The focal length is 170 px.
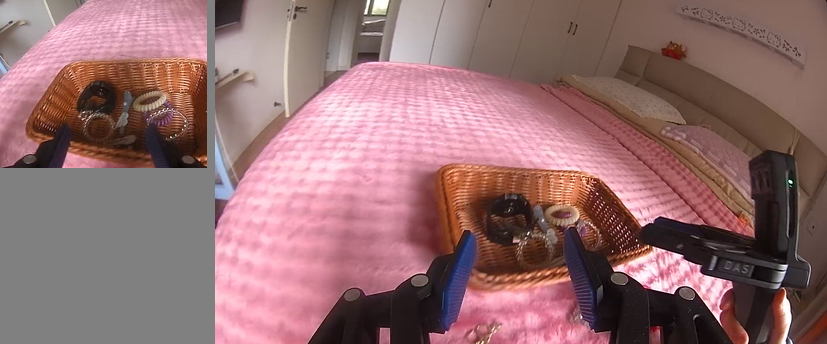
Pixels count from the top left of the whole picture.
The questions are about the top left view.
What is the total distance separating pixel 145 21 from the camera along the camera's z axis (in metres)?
0.587

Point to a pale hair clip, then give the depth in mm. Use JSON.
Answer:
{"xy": [123, 114], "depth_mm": 261}

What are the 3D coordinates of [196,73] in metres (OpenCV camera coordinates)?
(0.162, -0.020, 0.260)

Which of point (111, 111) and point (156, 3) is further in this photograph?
point (156, 3)

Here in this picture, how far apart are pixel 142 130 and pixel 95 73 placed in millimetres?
159

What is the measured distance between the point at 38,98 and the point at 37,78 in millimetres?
97

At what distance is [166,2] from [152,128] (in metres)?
0.816

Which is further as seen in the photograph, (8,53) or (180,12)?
(8,53)

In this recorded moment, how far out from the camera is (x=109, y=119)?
0.248 m

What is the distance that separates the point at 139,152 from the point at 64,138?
0.340 feet

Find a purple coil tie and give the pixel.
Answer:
[160,118]

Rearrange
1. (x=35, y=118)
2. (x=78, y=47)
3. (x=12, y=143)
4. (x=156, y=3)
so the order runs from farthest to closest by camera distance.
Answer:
(x=156, y=3), (x=78, y=47), (x=12, y=143), (x=35, y=118)

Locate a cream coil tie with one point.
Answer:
[149,100]

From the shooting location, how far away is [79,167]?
0.235 metres

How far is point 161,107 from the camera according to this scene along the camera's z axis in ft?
0.804

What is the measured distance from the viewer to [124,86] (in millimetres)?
329

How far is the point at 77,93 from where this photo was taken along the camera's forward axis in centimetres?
35.7

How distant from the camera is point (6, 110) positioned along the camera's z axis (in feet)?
1.298

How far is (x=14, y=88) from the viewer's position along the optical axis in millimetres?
472

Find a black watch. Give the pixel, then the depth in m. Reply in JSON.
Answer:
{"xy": [97, 98], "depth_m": 0.307}

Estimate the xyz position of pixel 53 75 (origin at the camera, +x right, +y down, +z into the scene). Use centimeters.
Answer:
(-13.8, -2.2, 45.0)
